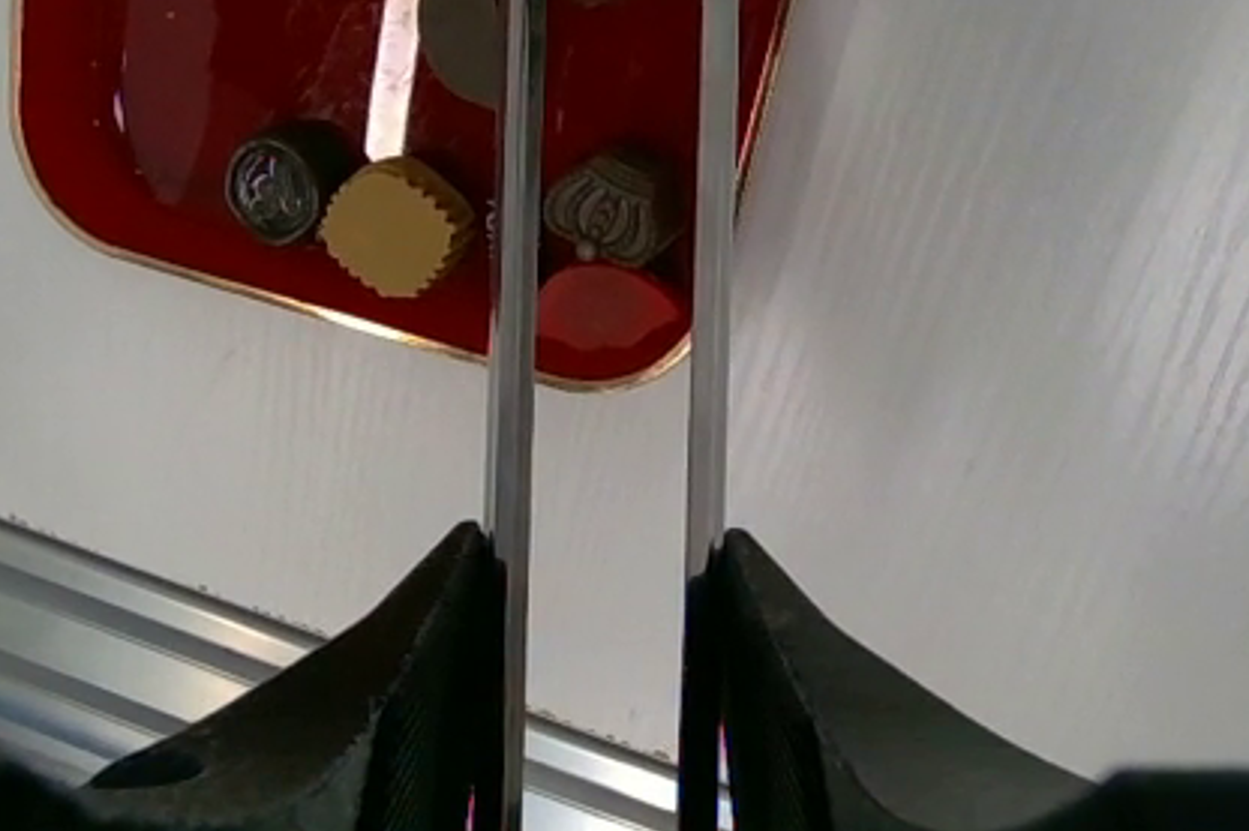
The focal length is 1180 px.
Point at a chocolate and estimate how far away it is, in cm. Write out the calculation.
Position in the image: (280, 175)
Edges: (251, 229), (316, 125)
Size in pixels = √((316 − 251)² + (229 − 125)²) = 123 px
Physical size ≈ 2.7 cm
Depth = focal length × physical size ÷ size in pixels = 1180 × 2.7 ÷ 123 = 25.9 cm
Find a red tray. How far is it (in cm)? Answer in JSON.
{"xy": [202, 1], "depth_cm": 26.3}
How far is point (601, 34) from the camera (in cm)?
24.4
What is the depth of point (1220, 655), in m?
0.258
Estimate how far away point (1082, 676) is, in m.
0.267
